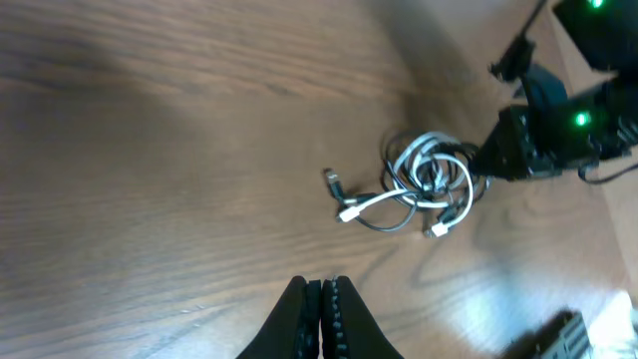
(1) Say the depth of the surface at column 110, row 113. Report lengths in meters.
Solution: 0.24 m
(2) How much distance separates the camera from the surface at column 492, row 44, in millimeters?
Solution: 612 mm
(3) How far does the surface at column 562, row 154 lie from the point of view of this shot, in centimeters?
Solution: 27 cm
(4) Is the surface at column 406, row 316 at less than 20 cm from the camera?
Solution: No
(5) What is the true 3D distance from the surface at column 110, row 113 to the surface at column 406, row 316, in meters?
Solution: 0.34 m
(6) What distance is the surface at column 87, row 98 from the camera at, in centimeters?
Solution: 23 cm
